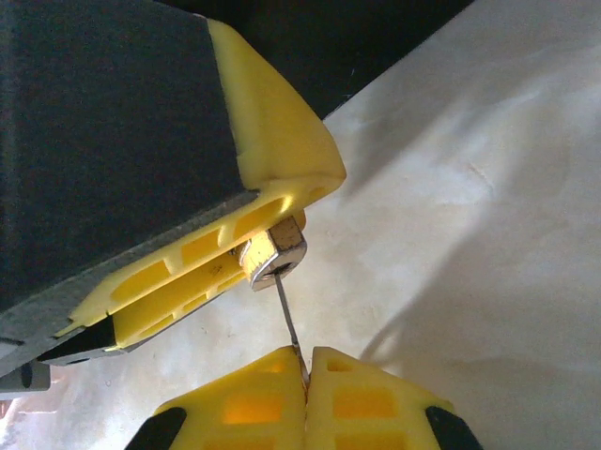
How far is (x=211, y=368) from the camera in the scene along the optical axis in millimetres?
142

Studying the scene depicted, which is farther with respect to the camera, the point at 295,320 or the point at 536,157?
the point at 295,320

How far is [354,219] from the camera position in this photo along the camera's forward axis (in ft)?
0.386

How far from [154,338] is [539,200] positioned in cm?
17.0

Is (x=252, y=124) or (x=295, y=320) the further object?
(x=295, y=320)

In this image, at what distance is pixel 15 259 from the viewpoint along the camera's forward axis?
0.044 metres

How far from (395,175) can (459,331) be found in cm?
4.9

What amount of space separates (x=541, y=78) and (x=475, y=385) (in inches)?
2.98

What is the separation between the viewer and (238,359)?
13.3cm

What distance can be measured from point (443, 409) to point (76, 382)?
24.3 cm

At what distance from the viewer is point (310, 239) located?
0.422 ft

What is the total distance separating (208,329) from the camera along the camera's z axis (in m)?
0.152

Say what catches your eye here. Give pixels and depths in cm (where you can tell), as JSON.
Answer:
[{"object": "thin silvery key", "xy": [287, 321]}, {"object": "brass padlock", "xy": [273, 253], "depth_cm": 7.8}]

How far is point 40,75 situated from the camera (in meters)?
0.051

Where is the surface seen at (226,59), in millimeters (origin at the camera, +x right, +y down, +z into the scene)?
(-13, -30, 64)

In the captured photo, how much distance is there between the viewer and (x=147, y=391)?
0.553ft

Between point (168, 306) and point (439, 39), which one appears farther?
point (439, 39)

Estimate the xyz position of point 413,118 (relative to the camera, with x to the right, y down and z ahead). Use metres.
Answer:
(0.035, -0.034, 0.115)
